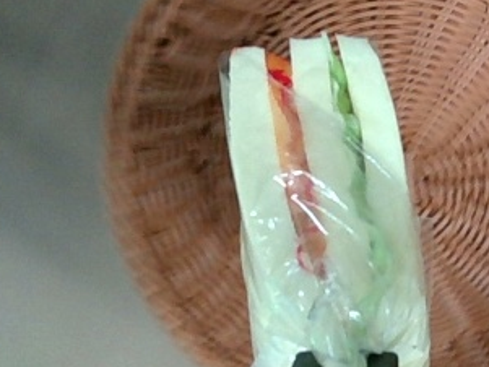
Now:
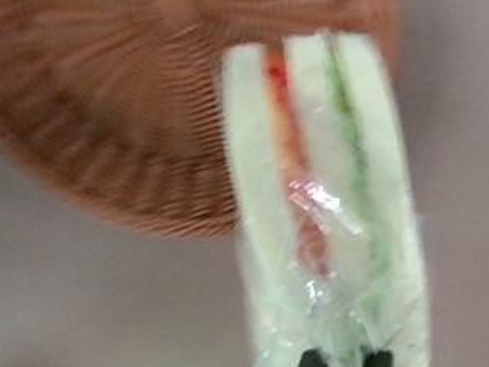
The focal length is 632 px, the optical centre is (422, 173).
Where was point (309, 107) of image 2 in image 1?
moved
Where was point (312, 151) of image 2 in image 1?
moved
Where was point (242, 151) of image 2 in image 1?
moved
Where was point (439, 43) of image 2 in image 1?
out of view
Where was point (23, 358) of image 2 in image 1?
out of view
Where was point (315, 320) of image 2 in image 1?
moved
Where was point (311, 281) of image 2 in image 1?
moved
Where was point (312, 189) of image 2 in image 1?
moved
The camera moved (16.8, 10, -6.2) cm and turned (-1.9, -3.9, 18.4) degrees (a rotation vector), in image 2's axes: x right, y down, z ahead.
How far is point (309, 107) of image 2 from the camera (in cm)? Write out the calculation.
In image 1: it moved, so can't triangulate
Depth ≈ 20.5 cm
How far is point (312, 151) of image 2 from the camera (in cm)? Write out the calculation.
In image 1: it moved, so can't triangulate
Depth ≈ 19.4 cm
